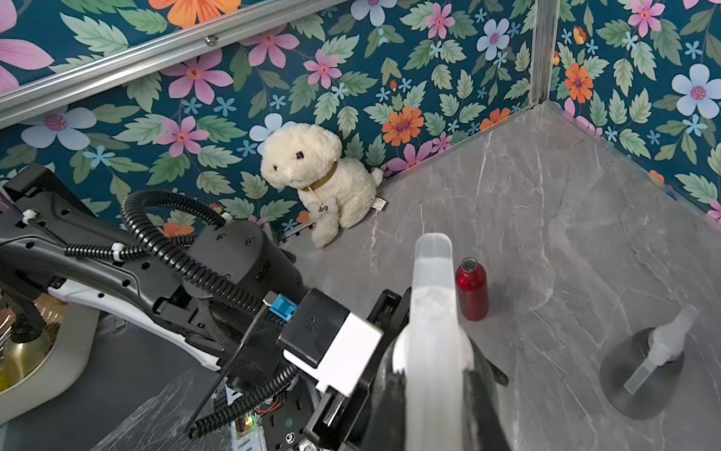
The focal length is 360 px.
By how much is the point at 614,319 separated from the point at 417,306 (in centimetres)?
58.3

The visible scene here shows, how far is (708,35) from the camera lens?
0.446 metres

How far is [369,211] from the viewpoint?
0.788 metres

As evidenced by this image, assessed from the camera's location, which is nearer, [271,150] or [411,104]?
[271,150]

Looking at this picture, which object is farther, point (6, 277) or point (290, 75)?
point (290, 75)

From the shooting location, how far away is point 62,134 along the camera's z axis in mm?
613

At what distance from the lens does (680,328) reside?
335mm

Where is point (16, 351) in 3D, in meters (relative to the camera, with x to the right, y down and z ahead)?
(-0.509, 0.171, 0.675)

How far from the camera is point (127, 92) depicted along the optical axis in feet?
1.966

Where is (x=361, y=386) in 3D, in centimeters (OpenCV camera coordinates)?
(0.3, 7.9, 20.6)

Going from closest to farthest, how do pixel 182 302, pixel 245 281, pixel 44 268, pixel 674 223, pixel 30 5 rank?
pixel 245 281 → pixel 182 302 → pixel 44 268 → pixel 30 5 → pixel 674 223

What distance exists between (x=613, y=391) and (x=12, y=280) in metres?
0.689

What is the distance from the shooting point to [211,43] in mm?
545

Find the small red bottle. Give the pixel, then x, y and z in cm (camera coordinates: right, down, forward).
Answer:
[471, 289], at (16.7, 8.7, 52.7)

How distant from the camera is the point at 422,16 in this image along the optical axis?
0.650m

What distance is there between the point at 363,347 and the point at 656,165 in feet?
2.408

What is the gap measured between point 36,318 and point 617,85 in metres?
1.054

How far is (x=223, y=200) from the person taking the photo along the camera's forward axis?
2.555ft
